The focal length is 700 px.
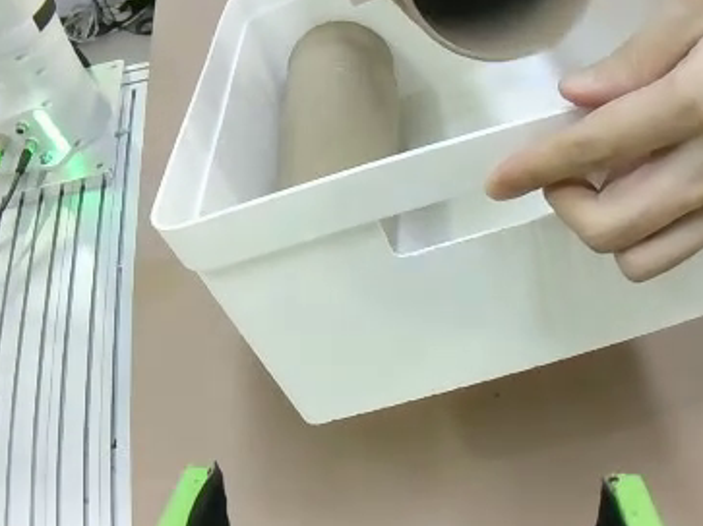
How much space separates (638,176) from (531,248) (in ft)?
0.30

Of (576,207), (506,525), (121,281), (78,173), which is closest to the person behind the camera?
(576,207)

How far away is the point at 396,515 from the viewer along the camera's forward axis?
0.44 metres

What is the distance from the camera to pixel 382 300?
31.0 cm

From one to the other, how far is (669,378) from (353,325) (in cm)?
28.8

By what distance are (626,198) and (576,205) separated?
0.02 metres

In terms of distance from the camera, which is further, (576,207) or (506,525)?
(506,525)

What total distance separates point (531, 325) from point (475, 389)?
17.5cm

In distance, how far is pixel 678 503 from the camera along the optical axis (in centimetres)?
41.8

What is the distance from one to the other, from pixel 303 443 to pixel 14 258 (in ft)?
1.70

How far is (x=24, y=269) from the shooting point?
2.558 feet

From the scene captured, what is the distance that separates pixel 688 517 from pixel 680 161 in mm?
325

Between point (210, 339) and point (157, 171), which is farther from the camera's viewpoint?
point (157, 171)

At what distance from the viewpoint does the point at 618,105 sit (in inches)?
7.78

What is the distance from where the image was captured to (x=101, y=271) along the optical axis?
76.9 cm

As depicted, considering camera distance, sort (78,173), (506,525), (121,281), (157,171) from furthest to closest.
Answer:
(78,173), (121,281), (157,171), (506,525)

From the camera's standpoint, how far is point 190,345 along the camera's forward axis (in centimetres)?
53.6

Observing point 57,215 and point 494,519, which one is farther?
point 57,215

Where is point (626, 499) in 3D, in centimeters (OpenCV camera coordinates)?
(5.2, 4.5, 11.9)

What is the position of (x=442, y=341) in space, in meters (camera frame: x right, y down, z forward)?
(0.044, 0.038, 0.329)

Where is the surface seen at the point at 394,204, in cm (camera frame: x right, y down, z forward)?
(1.7, -2.4, 27.3)

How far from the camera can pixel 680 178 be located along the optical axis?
7.69 inches

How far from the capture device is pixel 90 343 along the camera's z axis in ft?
2.34
